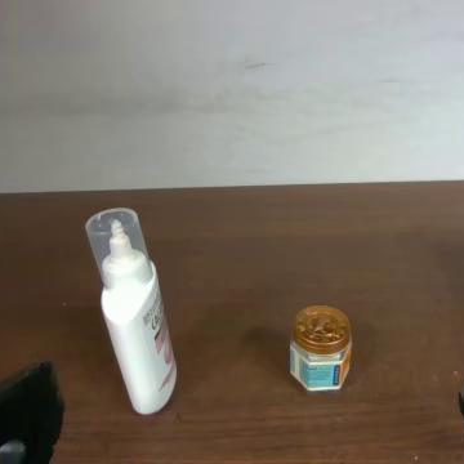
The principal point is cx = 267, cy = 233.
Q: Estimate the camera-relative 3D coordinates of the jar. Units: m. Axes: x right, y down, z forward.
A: 0.036, 0.071, 0.280
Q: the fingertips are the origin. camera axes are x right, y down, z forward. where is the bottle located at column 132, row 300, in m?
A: -0.077, 0.005, 0.145
